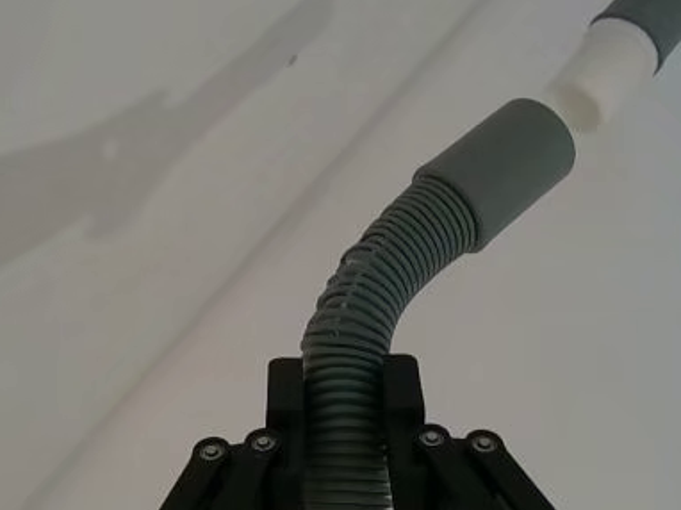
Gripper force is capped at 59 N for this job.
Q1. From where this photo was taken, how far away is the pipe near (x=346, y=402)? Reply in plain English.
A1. 16.4 cm, roughly.

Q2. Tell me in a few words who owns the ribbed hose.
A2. Can't tell from the photo.

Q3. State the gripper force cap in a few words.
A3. 59 N

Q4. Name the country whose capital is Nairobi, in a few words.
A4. Kenya

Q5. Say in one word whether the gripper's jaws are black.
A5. Yes

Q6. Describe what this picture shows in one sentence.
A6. A black gripper holds a ribbed grey hose with a smooth cuff on its end, pointing toward a white tube at the upper right, against a pale background with a shadow on the left.

